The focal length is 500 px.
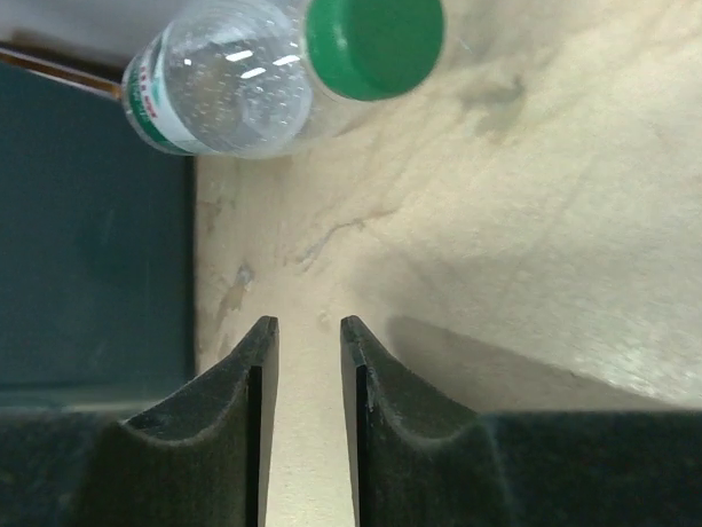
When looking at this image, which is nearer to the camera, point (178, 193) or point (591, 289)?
point (591, 289)

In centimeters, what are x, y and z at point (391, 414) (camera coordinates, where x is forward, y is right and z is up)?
(7.6, 0.6, -2.3)

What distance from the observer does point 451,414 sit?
78 mm

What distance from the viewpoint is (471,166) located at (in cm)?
12.9

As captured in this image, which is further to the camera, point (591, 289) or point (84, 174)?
point (84, 174)

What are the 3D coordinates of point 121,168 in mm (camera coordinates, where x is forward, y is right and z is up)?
(276, -132, 55)

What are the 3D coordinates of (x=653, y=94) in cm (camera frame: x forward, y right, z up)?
(9.4, 5.5, 3.1)

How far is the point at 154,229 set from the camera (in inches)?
11.24

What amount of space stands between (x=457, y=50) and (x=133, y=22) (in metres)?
0.342

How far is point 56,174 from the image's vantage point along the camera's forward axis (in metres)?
0.255

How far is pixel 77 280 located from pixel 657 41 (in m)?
0.268

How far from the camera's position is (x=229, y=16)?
0.150 metres

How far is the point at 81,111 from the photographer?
0.867 ft

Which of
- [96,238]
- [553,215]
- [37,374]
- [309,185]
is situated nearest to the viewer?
[553,215]

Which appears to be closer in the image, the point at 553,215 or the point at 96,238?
the point at 553,215

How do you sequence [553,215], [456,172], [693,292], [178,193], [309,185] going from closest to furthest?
[693,292] < [553,215] < [456,172] < [309,185] < [178,193]

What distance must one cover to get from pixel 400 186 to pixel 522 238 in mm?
48

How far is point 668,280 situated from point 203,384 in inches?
3.30

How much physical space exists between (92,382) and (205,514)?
241 mm

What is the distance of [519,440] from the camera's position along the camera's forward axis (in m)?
0.034

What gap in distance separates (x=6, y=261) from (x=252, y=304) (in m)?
0.130

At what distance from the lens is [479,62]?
13.2 centimetres

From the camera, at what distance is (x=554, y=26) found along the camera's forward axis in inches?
4.48
